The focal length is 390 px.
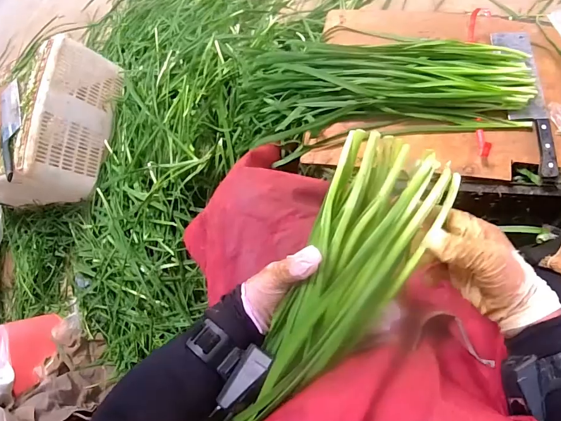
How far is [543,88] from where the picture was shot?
504mm

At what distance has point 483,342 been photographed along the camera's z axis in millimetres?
379

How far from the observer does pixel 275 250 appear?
17.42 inches

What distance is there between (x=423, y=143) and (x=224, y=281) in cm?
36.7

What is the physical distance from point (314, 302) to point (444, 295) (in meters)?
0.216

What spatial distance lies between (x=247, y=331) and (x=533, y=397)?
10.58 inches

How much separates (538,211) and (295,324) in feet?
2.072

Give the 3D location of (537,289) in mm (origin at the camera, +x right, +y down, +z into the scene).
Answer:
(225, 71, 285)

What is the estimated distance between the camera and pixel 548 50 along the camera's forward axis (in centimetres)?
50.4

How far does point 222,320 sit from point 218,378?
5.6 centimetres

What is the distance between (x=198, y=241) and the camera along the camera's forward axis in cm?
52.5

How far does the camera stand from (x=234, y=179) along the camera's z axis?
484 millimetres

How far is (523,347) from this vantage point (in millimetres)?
300

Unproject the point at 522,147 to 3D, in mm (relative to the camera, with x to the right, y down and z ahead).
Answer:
(363, -101, 505)

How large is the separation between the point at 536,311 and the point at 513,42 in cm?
48.5

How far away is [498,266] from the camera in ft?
0.937

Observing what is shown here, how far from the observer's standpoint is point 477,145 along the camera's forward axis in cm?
54.5

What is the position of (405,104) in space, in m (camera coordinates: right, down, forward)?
(0.184, -0.163, 0.554)
